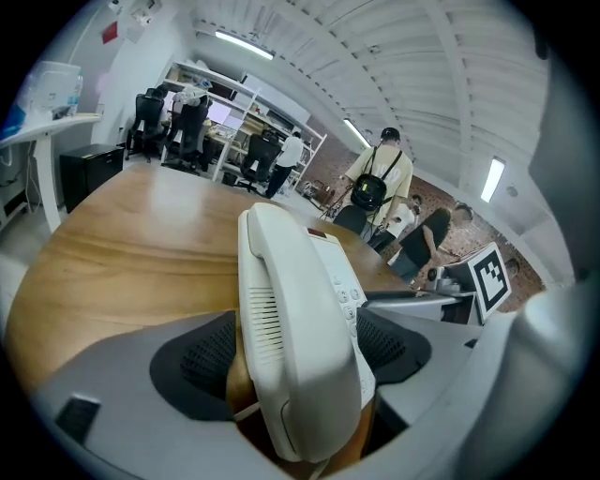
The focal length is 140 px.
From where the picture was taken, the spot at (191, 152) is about 1.39 m away.
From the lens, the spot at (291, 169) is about 2.49 m away.
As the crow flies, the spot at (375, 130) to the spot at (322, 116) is 1.42 m.
